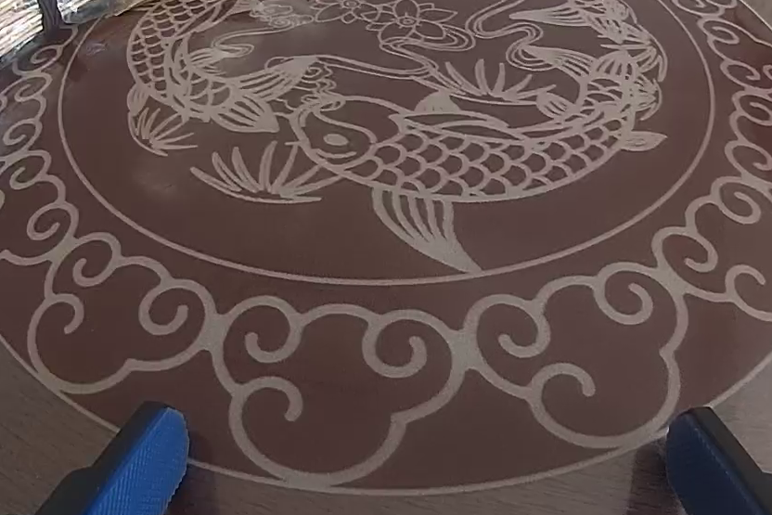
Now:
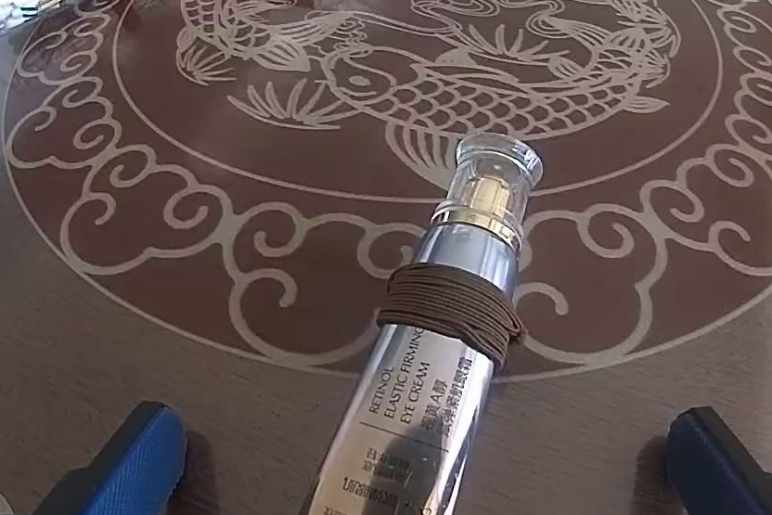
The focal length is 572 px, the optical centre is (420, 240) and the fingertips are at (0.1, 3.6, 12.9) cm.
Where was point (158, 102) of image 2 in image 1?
[114, 179]
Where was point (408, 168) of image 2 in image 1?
[403, 242]
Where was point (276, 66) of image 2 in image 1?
[240, 127]
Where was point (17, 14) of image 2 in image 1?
out of view
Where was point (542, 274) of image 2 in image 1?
[564, 353]
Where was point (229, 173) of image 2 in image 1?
[205, 262]
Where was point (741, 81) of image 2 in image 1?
[734, 101]
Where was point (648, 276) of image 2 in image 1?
[671, 339]
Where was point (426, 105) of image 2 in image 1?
[412, 164]
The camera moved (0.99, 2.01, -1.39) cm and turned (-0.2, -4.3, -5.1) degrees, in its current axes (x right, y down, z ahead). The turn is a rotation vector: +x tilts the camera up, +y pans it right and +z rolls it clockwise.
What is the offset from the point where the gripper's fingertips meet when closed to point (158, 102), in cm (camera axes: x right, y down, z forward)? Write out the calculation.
In image 1: (114, 179)
Lens distortion: too large to triangulate
Depth ≈ 17.8 cm
Right of the camera ≈ -9.0 cm
Down from the camera ≈ -4.7 cm
From the fingertips = (right, down, depth) − fingertips = (-9.0, -4.7, 17.8) − (0.1, 3.6, 12.9) = (-9.1, -8.3, 4.9) cm
Between the fingers? no
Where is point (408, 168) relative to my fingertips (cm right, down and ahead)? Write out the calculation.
In image 1: (403, 242)
Lens distortion: small
Without the rotation = (403, 242) rotated by (0.2, 4.3, 5.1) degrees = (446, 240)
Disparity in y = 240 − 168 = 72 px
Pixels from centre = 240 − 240 = 0 px
Depth = (focal length × move down − pixels from centre × move ahead) ÷ disparity = (572 × 2.01 − 0 × (-1.39)) ÷ 72 = (1149.72 − 0) ÷ 72 = 1149.72 ÷ 72 = 16.0 cm
Right of the camera = (x − centre x) × depth ÷ focal length = (408 − 420) × 16.0 ÷ 572 = -0.3 cm
Down from the camera = (y − centre y) × depth ÷ focal length = (168 − 240) × 16.0 ÷ 572 = -2.0 cm
From the fingertips = (right, down, depth) − fingertips = (-0.3, -2.0, 16.0) − (0.1, 3.6, 12.9) = (-0.4, -5.6, 3.1) cm
Between the fingers? no
